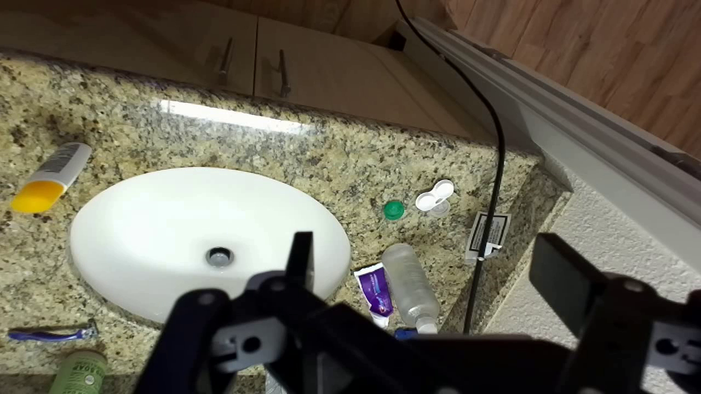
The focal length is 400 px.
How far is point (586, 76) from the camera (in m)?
1.516
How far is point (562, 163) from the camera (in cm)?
53.8
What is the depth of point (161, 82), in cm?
45.6
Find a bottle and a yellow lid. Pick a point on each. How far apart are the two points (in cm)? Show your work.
Bottle: at (409, 288), depth ≈ 57.8 cm
Yellow lid: at (40, 193), depth ≈ 38.5 cm
Offset across the image ≈ 40.5 cm
Depth offset = 57.8 - 38.5 = 19.3 cm
Distance = √(offset across the image² + depth offset²) = √(40.5² + 19.3²) = 44.9 cm
